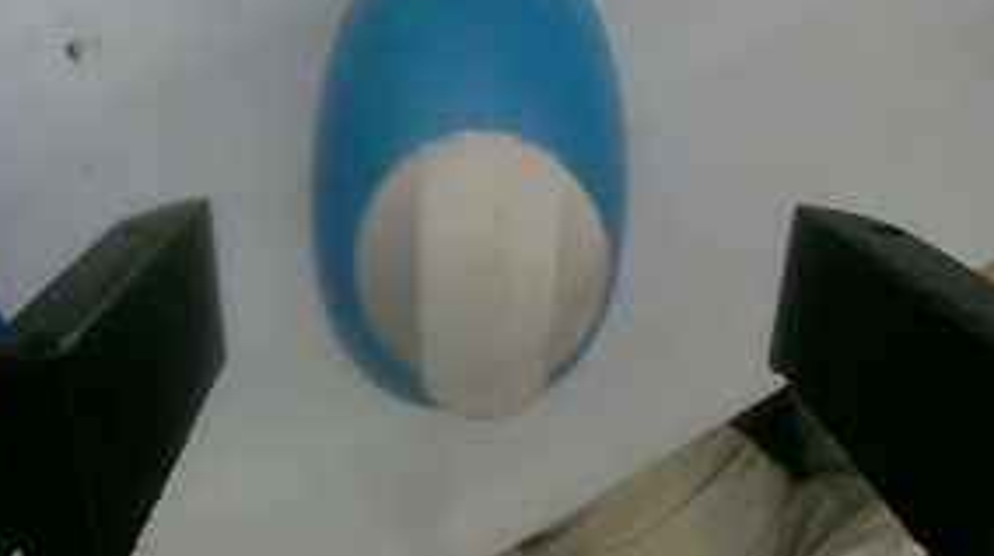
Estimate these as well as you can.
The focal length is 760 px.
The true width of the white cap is 32 mm.
